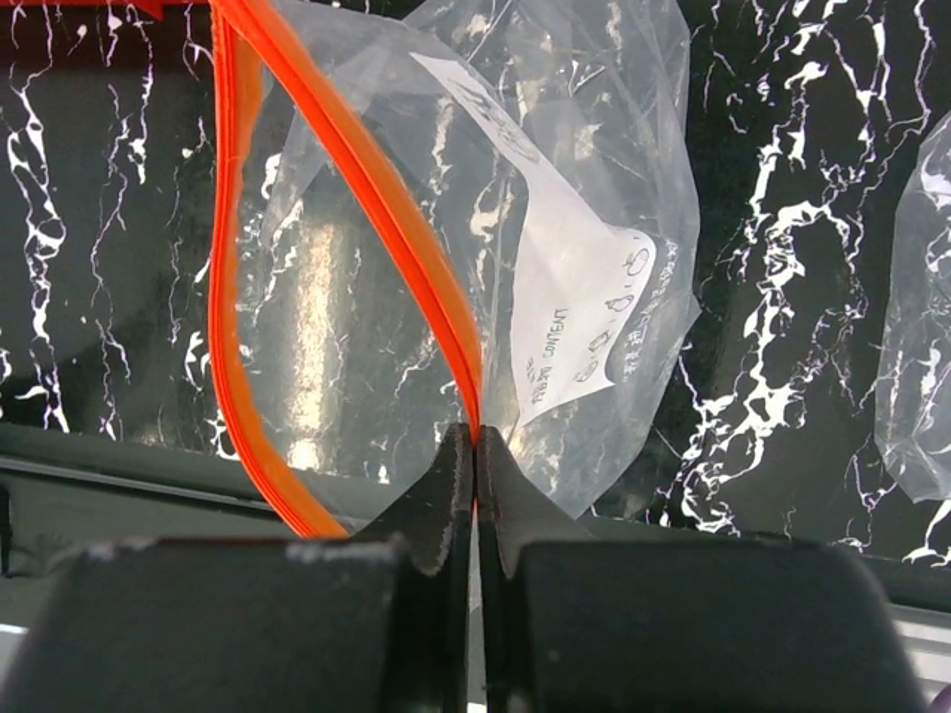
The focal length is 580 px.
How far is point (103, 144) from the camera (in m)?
0.36
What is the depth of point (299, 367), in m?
0.38
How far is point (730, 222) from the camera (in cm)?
34.3
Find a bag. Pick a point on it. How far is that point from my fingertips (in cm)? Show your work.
Where the fingertips would meet: pixel (474, 438), depth ~ 14.9 cm
Bag: pixel (913, 389), depth ~ 35.6 cm
Forward = object depth - fingertip depth = 35.6 - 14.9 = 20.7 cm
Right of the fingertips ~ 26.9 cm
Down from the fingertips ~ -0.3 cm
Distance = sqrt(forward**2 + right**2 + down**2) = sqrt(20.7**2 + 26.9**2 + (-0.3)**2) = 33.9 cm
